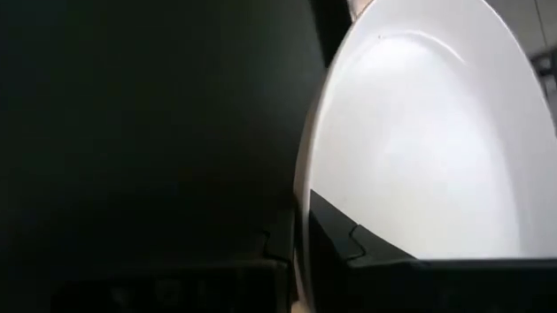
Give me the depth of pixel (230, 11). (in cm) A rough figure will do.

21

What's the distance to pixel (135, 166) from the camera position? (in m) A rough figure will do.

0.16

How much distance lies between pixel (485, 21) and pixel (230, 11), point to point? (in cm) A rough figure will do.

16

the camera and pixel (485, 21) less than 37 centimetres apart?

Yes

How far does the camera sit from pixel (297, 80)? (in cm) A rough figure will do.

24

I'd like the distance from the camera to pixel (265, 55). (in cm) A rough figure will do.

23

